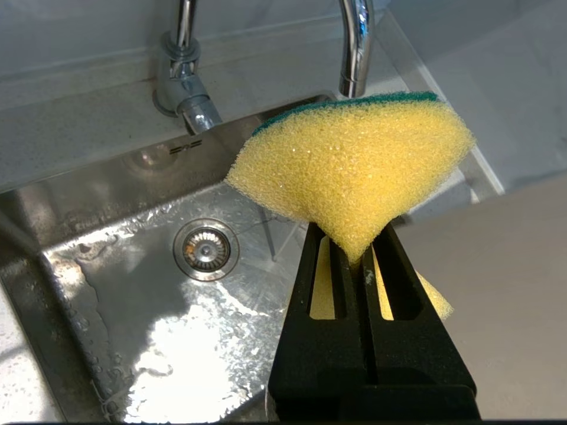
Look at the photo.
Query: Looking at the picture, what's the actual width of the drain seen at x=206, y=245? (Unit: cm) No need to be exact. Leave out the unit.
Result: 11
